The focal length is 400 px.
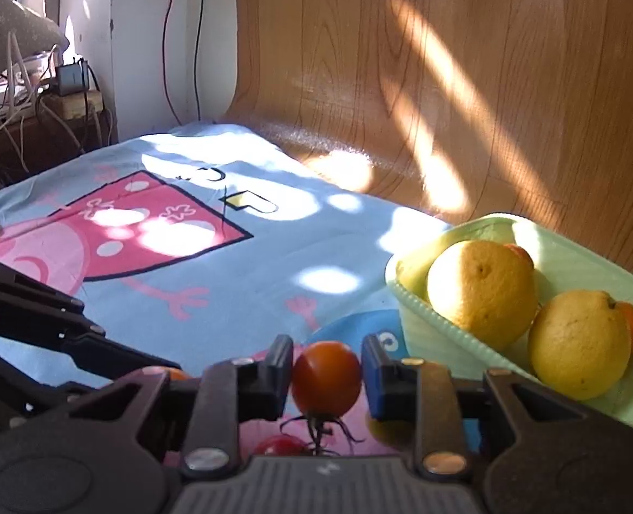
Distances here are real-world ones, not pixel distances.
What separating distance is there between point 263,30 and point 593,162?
458 mm

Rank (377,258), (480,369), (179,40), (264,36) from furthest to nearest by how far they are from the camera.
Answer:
(179,40)
(264,36)
(377,258)
(480,369)

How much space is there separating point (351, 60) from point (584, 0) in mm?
280

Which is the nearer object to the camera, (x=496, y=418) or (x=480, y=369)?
(x=496, y=418)

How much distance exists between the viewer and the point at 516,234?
0.299m

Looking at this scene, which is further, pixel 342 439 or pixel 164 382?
pixel 342 439

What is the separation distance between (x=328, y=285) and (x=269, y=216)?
0.368 ft

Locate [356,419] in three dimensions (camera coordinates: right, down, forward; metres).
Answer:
(0.020, 0.081, 0.190)

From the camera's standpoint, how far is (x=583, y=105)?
0.273m

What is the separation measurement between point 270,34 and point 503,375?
21.56 inches

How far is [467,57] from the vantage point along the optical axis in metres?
0.334

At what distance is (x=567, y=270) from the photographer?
0.270 m

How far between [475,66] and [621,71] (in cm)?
14.4

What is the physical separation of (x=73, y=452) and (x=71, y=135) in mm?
687

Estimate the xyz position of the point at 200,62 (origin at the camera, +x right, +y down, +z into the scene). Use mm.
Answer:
(-202, -336, 624)

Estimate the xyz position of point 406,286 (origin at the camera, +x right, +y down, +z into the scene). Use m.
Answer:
(0.050, 0.016, 0.219)

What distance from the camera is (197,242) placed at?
320 mm

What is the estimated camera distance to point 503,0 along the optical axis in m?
0.280

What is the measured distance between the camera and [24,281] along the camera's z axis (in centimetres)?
17.3

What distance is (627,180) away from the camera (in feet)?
0.903

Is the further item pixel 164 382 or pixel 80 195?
pixel 80 195

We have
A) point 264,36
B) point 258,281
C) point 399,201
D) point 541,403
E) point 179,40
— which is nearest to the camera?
point 541,403

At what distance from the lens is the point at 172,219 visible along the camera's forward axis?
0.351 m
